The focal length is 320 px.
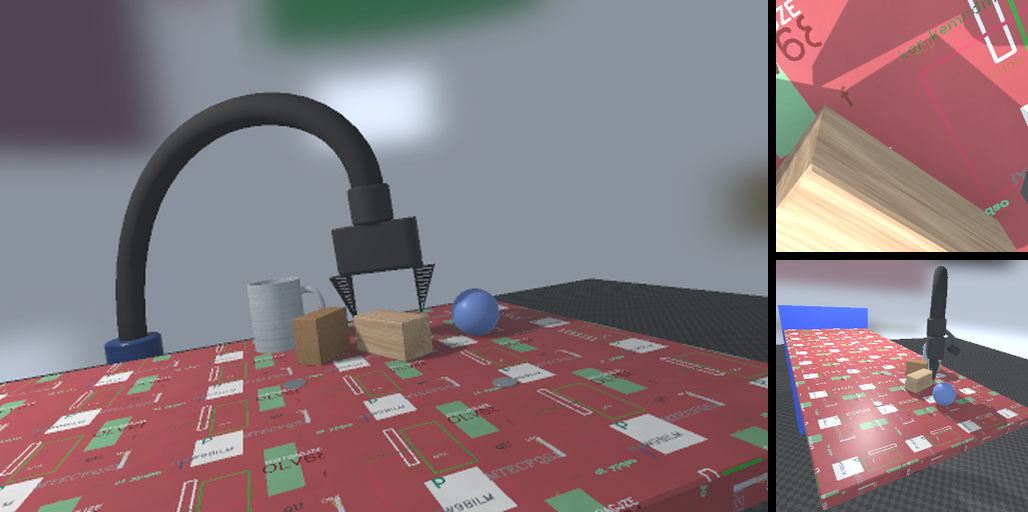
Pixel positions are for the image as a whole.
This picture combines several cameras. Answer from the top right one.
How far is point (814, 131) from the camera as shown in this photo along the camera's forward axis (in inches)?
4.15

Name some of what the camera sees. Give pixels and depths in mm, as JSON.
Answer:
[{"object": "block", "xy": [884, 244], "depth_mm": 94}]

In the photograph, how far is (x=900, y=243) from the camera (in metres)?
0.095

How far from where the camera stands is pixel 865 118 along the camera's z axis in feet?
0.429

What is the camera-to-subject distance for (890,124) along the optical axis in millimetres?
133

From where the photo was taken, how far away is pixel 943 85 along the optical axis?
0.427ft

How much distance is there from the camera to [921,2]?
117 mm

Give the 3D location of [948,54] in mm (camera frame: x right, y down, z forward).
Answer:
(17, -27, 126)

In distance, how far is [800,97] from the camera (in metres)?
0.123

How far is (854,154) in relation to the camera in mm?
105
